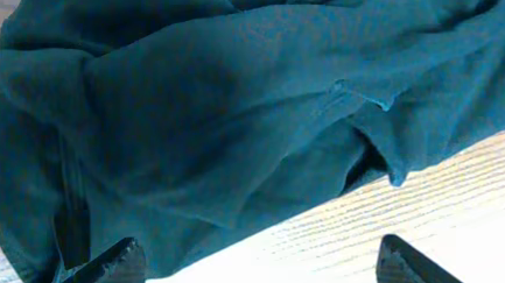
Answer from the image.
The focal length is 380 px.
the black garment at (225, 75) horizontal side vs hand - Left.
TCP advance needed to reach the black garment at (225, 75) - 9 centimeters.
